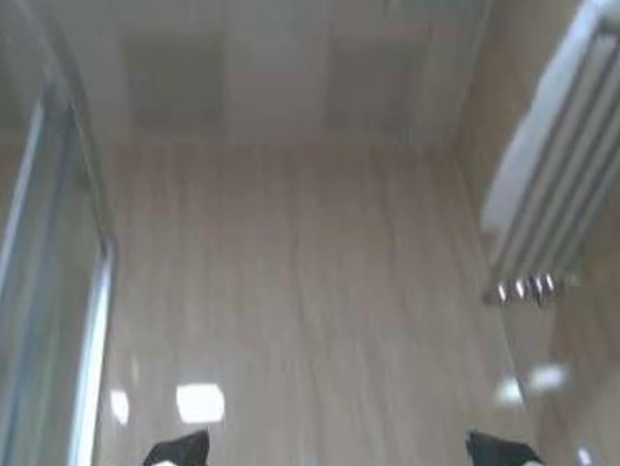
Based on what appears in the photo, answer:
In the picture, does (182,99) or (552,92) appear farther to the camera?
(182,99)

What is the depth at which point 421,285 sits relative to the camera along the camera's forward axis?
1.590 metres

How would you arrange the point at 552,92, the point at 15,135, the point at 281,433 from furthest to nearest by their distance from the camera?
the point at 15,135 > the point at 281,433 > the point at 552,92

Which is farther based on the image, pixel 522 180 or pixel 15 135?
pixel 15 135

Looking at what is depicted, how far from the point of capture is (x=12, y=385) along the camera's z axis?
87.1cm

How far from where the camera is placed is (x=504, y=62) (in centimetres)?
154.0

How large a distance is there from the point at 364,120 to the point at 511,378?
2.477ft

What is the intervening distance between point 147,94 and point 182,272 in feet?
1.444

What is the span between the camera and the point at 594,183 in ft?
3.394

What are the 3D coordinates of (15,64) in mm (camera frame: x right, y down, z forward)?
(-831, -356, 1530)

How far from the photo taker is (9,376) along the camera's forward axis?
0.865 m

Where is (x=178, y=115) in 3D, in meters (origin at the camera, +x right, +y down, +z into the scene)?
(-0.414, -0.275, 1.704)

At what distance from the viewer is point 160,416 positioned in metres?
1.304

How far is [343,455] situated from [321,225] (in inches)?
21.52

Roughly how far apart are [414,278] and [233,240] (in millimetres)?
541

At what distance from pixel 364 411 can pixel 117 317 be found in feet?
2.228

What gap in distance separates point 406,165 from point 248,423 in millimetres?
864

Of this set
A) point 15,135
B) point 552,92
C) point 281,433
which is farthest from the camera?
point 15,135

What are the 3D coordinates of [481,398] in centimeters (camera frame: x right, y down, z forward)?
(45.7, 33.2, 143.5)

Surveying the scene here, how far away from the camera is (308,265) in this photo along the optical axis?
1.579 metres

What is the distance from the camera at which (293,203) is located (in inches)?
66.43

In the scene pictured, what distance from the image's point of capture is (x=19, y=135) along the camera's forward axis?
1.647 metres
